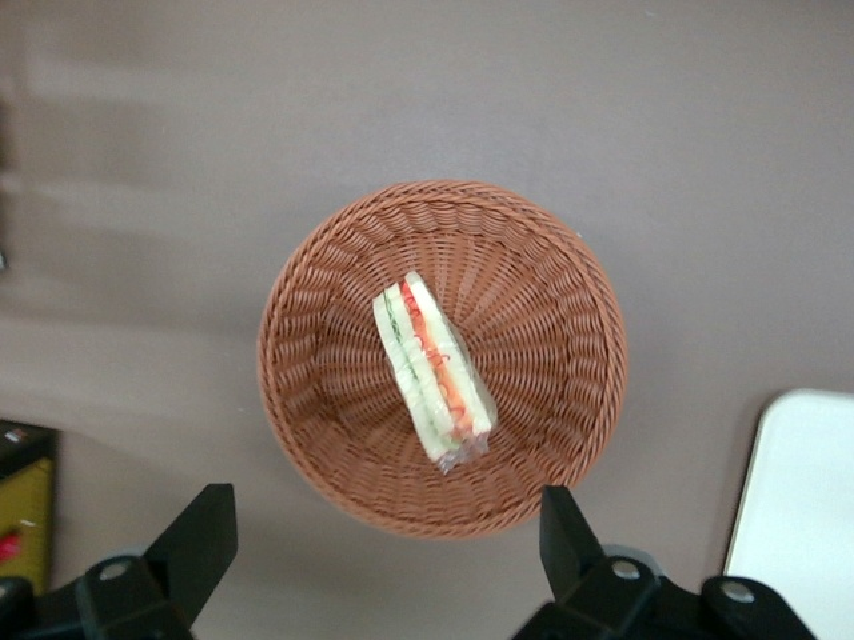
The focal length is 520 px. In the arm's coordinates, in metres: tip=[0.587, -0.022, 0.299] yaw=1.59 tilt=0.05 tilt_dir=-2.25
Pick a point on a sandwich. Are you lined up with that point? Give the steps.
Sandwich: pixel (434, 375)
Spot straight below the gripper: (424, 361)
Offset right in the picture ≈ 0.008 m
Offset up in the picture ≈ -0.008 m
Picture right, in the arm's axes = (cos(yaw), sin(yaw)) = (cos(1.59), sin(1.59)) = (-0.019, 1.000)
Picture up, in the arm's axes = (-sin(yaw), cos(yaw)) = (-1.000, -0.019)
Move = offset right × picture right + offset up × picture up = 0.008 × (-0.019, 1.000) + (-0.008) × (-1.000, -0.019) = (0.008, 0.008) m
Target = tip + move = (0.587, -0.022) + (0.008, 0.008) = (0.595, -0.014) m
Length of the move = √(0.008² + 0.008²) = 0.011 m
Lined up (within 0.02 m)? 0.011 < 0.02, so yes
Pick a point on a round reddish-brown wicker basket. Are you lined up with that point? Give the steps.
Round reddish-brown wicker basket: pixel (561, 279)
Spot straight below the gripper: (424, 361)
Offset right in the picture ≈ 0.109 m
Offset up in the picture ≈ 0.055 m
Picture right, in the arm's axes = (cos(yaw), sin(yaw)) = (cos(1.59), sin(1.59)) = (-0.019, 1.000)
Picture up, in the arm's axes = (-sin(yaw), cos(yaw)) = (-1.000, -0.019)
Move = offset right × picture right + offset up × picture up = 0.109 × (-0.019, 1.000) + 0.055 × (-1.000, -0.019) = (-0.057, 0.108) m
Target = tip + move = (0.587, -0.022) + (-0.057, 0.108) = (0.530, 0.086) m
Length of the move = √((-0.057)² + 0.108²) = 0.122 m
Lined up (within 0.02 m)? 0.122 ≥ 0.02, so no
